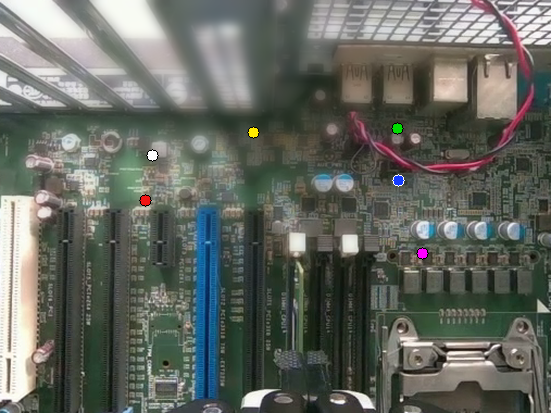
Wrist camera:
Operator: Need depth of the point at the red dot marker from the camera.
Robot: 0.194 m.
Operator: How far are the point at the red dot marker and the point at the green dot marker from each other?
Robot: 0.119 m.
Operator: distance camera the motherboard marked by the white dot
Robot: 0.194 m.
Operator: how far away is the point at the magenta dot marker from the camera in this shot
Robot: 0.195 m.
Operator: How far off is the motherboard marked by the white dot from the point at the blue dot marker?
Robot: 0.112 m.
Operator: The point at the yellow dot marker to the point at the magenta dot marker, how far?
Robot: 0.095 m.
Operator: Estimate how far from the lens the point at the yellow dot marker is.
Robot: 0.196 m.
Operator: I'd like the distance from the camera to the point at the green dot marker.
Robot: 0.195 m.
